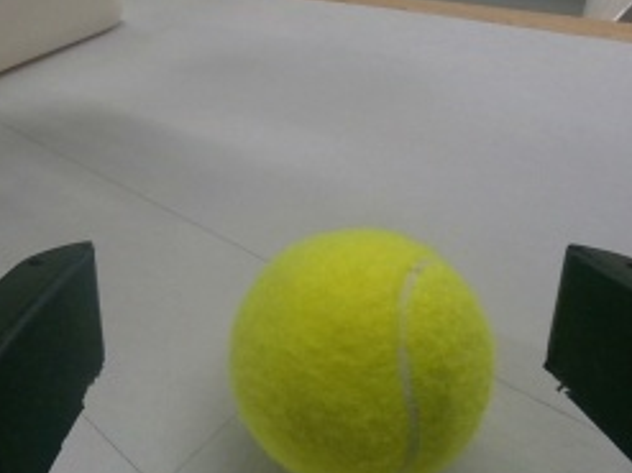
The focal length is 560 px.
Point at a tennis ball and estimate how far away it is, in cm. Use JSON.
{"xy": [362, 341], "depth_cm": 11.7}
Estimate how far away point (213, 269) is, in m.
0.23
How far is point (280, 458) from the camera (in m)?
0.14
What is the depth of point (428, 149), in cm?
28.7
